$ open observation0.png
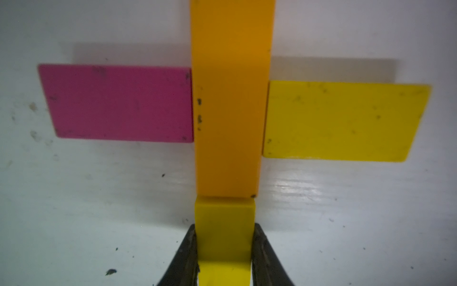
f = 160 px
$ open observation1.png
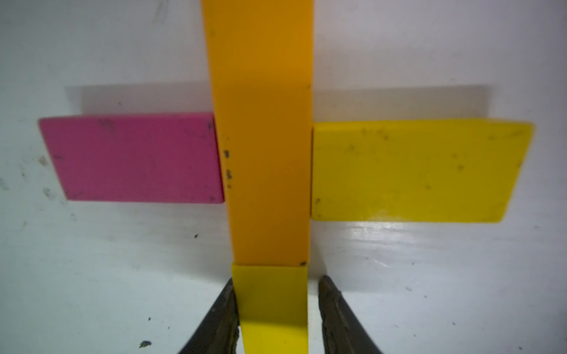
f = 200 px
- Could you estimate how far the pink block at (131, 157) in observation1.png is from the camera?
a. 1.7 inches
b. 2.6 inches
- b
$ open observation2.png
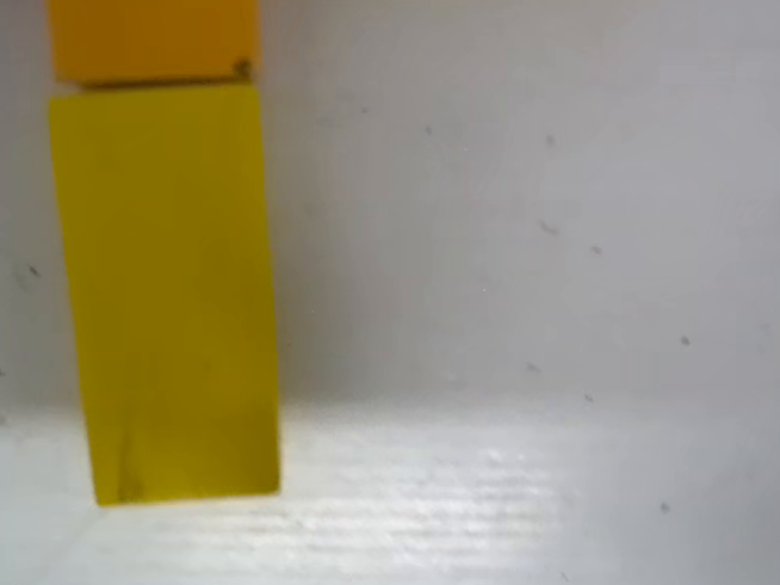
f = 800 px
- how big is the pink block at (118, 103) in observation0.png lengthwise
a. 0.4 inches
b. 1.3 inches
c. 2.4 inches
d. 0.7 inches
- c
